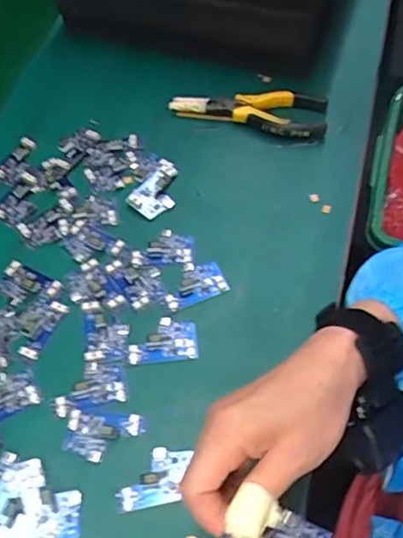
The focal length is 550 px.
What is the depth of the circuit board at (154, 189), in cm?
53.0
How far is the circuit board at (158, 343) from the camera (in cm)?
45.1
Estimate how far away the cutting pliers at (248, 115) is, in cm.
57.1
